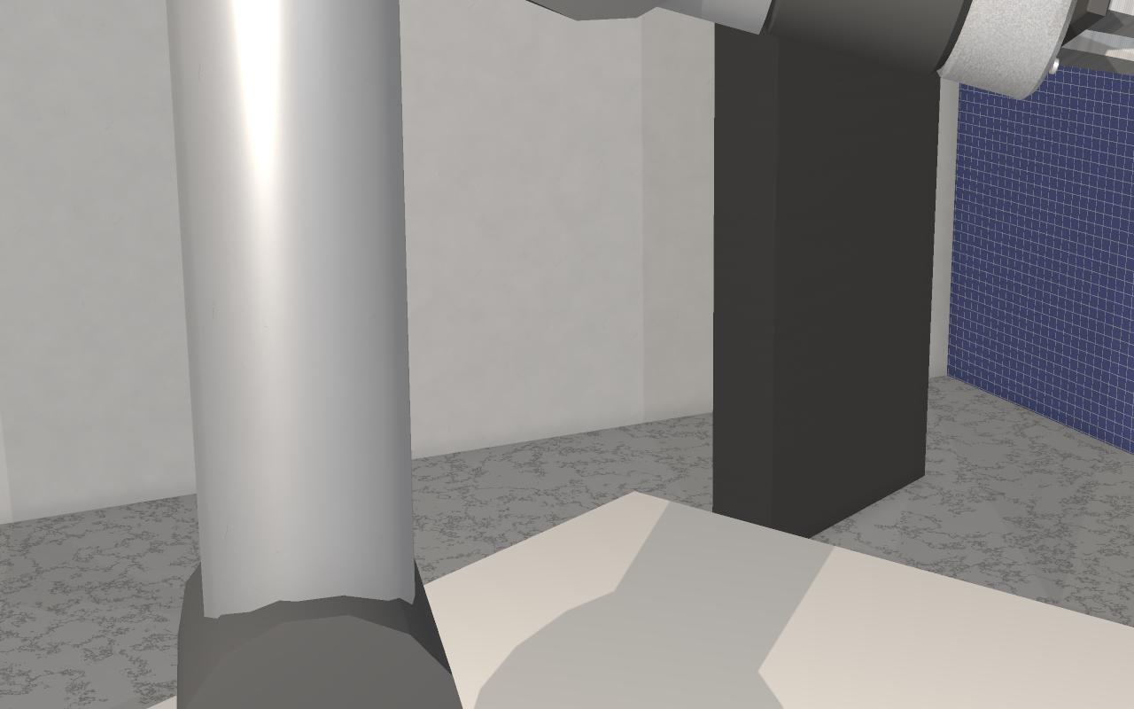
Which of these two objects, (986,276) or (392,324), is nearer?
(392,324)

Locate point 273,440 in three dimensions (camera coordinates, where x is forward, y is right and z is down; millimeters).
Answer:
(479, -81, 24)

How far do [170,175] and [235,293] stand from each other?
125.13 inches

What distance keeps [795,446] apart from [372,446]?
2.875 m

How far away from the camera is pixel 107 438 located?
362.6 centimetres

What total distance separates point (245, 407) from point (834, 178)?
113.05 inches

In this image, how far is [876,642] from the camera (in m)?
0.980

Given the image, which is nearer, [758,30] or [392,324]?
[392,324]

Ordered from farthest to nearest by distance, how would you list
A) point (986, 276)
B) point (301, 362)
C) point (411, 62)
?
point (986, 276) > point (411, 62) > point (301, 362)

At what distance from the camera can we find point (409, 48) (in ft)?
12.084

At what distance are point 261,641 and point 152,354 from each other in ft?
10.629

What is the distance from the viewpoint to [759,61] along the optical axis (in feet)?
10.125

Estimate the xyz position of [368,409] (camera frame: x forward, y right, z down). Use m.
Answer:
(0.486, -0.055, 0.015)

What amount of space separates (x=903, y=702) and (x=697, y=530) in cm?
26.2

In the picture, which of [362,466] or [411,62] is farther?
[411,62]

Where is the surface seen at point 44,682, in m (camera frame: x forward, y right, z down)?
(2.879, -0.864, 0.543)

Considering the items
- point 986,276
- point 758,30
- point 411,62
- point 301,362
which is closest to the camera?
point 301,362

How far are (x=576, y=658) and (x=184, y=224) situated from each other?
1.772 ft

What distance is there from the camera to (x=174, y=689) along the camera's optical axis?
284.6cm

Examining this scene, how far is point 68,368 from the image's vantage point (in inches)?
140.07

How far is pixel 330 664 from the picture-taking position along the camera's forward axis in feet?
1.586

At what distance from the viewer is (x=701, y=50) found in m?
3.961

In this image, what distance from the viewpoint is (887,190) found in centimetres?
342.4
